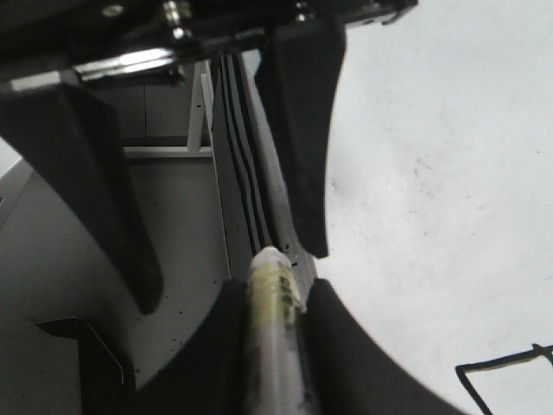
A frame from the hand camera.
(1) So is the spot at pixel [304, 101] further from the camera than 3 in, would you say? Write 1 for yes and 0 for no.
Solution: 1
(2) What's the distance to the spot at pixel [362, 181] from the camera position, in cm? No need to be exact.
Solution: 29
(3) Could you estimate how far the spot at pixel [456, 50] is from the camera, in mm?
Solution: 288
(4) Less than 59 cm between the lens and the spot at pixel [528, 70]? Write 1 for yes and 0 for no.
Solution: 1
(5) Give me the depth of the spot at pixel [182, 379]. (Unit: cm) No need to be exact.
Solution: 7
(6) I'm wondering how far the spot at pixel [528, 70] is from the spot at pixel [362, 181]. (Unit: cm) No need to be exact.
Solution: 12
